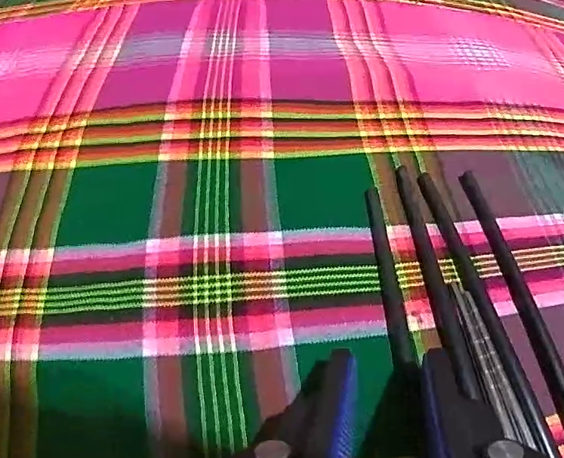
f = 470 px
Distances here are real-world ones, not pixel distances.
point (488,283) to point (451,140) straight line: 2.8 inches
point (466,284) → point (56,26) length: 10.1 inches
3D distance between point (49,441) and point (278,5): 9.5 inches
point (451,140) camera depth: 7.4 inches
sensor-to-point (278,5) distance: 9.8 inches
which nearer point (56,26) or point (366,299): point (366,299)
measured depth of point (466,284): 5.7 inches
